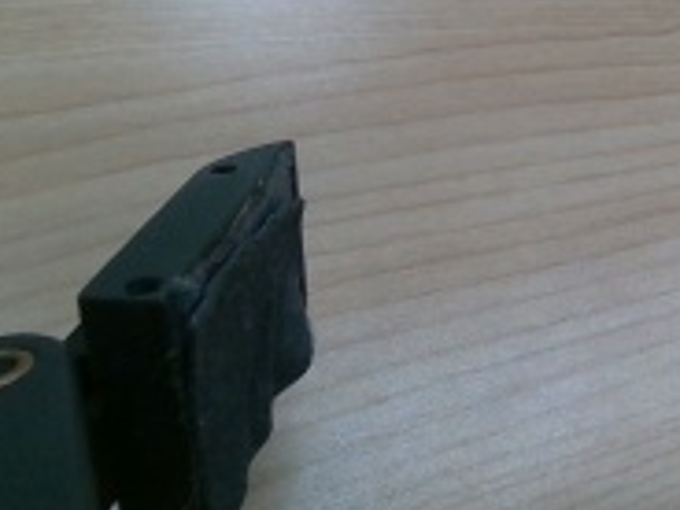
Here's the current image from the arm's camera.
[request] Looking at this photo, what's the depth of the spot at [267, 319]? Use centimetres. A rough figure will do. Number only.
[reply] 9
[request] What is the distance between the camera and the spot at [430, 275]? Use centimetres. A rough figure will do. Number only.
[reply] 13
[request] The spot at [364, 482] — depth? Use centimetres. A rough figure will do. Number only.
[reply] 12
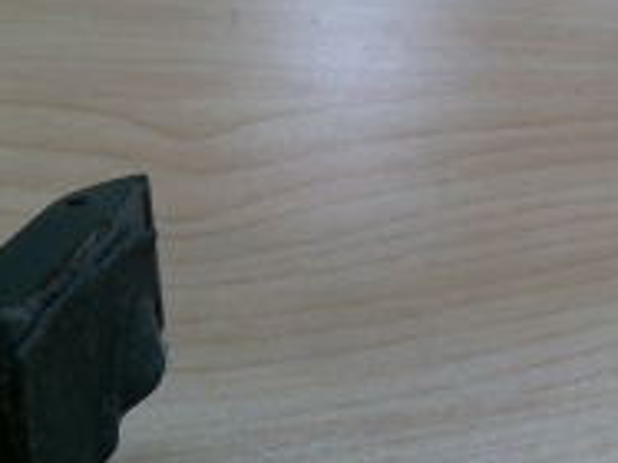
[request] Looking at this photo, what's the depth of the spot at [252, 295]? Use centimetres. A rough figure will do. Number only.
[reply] 14
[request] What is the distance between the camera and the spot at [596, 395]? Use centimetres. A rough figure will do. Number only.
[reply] 14
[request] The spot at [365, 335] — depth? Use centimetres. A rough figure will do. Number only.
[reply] 14
